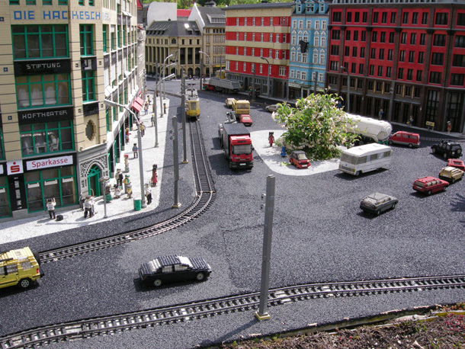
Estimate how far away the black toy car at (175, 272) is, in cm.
157.3
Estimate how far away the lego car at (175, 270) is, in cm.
157.3
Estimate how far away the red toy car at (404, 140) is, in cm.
360.5
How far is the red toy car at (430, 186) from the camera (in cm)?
254.6
